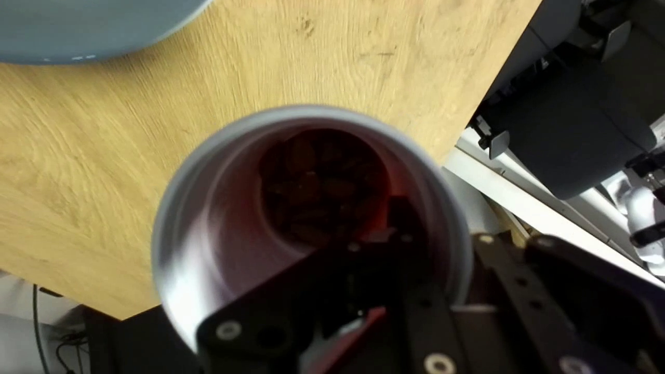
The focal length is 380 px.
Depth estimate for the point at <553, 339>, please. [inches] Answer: I'd estimate 3.0 in.
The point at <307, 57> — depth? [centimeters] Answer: It's roughly 33.4 cm from the lens.
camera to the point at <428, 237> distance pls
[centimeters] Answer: Somewhere near 13.5 cm.
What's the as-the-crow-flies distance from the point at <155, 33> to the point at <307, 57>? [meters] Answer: Around 0.160 m.
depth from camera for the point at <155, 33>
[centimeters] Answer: Close to 19.4 cm.
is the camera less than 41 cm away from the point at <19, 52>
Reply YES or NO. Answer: YES
